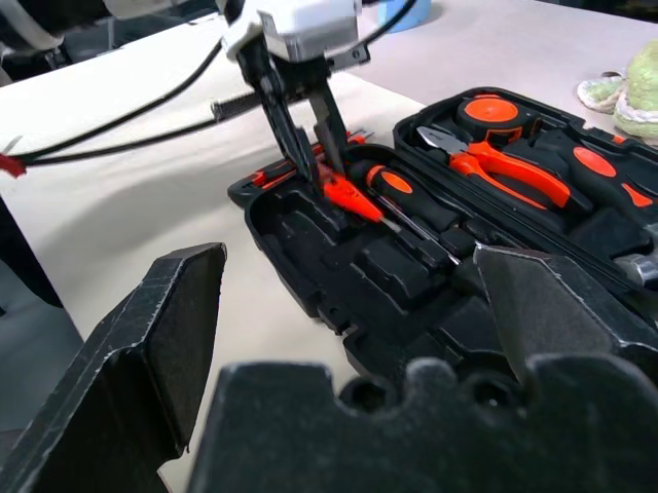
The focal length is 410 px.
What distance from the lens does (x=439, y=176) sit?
0.31 meters

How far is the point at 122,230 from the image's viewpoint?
12.69 inches

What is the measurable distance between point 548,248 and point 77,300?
0.31 m

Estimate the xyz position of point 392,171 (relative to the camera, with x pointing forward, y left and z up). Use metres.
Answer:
(0.317, -0.052, 0.058)

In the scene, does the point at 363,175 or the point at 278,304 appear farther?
the point at 363,175

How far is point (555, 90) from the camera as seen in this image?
435 mm

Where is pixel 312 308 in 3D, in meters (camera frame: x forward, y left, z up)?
(0.245, 0.008, -0.038)

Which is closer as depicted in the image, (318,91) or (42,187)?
(318,91)

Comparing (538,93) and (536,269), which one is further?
(538,93)

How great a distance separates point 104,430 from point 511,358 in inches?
3.00

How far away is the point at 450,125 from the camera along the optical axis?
353mm

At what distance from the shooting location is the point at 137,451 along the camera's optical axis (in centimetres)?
6.0

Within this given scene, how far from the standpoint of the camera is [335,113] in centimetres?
30.2

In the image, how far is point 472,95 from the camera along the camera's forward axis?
14.93 inches

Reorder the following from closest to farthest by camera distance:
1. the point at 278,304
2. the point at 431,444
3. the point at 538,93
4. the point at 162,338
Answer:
the point at 431,444 → the point at 162,338 → the point at 278,304 → the point at 538,93

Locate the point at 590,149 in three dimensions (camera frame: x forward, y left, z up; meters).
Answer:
(0.317, -0.207, 0.075)

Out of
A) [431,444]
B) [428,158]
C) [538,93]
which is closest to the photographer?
[431,444]

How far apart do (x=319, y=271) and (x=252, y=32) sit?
15.1cm

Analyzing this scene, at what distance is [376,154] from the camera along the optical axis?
33.5 centimetres

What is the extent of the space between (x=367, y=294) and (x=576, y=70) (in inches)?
16.00

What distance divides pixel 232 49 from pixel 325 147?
93 millimetres

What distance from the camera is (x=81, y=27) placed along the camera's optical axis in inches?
10.31

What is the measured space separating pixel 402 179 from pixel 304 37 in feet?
0.46
